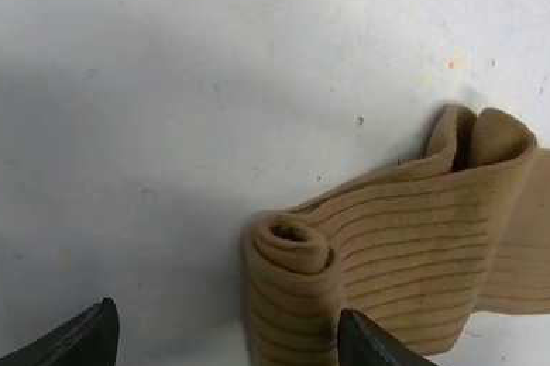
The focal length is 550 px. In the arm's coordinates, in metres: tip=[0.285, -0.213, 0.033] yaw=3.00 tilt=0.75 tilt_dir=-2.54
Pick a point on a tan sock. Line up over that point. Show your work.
Tan sock: pixel (396, 245)
Spot straight below the gripper: (185, 285)
Gap right in the image ≈ 0.074 m
Gap up in the image ≈ 0.003 m
Image right, in the arm's axes = (cos(yaw), sin(yaw)) = (cos(3.00), sin(3.00)) = (-0.990, 0.141)
Image up, in the arm's axes = (-sin(yaw), cos(yaw)) = (-0.141, -0.990)
Move = gap right · image right + gap up · image up = 0.074 · (-0.990, 0.141) + 0.003 · (-0.141, -0.990) = (-0.074, 0.007) m
Goal = tip + move = (0.285, -0.213) + (-0.074, 0.007) = (0.211, -0.206) m
Length of the move = √((-0.074)² + 0.007²) = 0.074 m
Lined up before moving (within 0.02 m)? 0.074 ≥ 0.02, so no
